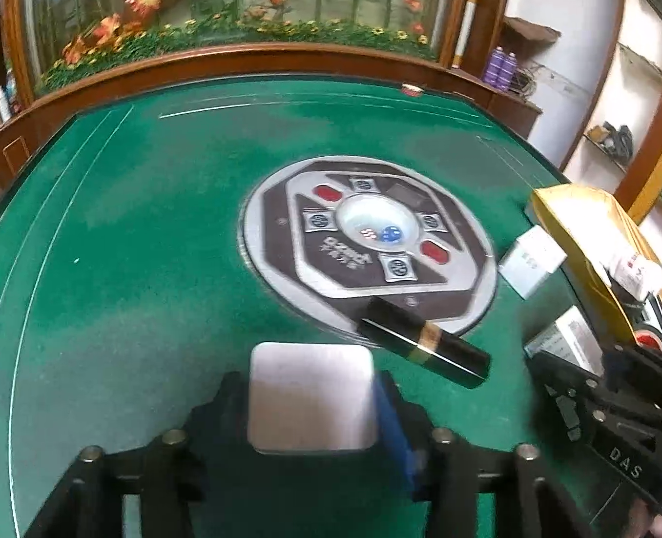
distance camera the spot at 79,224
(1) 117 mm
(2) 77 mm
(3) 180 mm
(3)
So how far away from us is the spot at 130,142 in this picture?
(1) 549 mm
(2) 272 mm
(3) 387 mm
(2)
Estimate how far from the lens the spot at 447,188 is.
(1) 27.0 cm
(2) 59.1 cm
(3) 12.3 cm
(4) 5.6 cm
(1)
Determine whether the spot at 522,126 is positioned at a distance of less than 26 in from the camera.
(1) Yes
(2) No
(2)
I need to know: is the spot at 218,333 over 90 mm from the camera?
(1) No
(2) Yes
(2)
